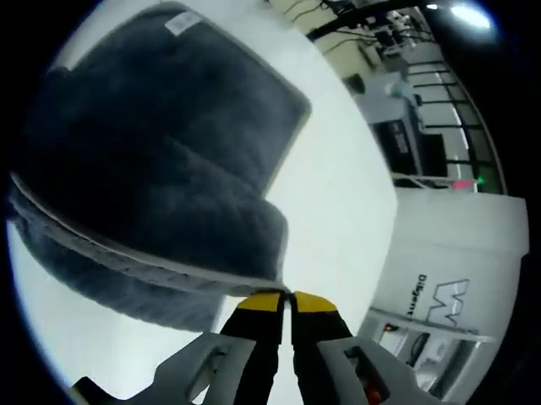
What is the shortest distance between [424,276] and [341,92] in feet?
7.55

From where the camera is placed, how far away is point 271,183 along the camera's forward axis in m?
0.24

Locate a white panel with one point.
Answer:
[439, 278]

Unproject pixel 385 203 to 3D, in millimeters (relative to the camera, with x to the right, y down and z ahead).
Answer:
(382, -25, 583)

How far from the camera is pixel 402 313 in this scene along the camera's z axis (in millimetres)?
1546

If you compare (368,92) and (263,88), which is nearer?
(263,88)

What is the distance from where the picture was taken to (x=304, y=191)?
28.6 centimetres

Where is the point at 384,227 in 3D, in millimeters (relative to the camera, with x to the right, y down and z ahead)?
(389, 63, 598)

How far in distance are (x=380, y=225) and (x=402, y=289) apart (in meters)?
1.88

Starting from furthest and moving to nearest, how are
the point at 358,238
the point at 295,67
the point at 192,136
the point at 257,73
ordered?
the point at 358,238, the point at 295,67, the point at 257,73, the point at 192,136

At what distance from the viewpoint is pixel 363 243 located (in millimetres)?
470

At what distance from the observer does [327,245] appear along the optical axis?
34.2cm

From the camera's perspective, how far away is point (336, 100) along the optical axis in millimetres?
342

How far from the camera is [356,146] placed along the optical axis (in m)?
0.40

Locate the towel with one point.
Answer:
(152, 152)

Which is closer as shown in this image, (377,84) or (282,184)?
(282,184)

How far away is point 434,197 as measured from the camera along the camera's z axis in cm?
168.9

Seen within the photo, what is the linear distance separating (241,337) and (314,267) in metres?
0.28

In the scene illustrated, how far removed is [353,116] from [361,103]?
1782 mm
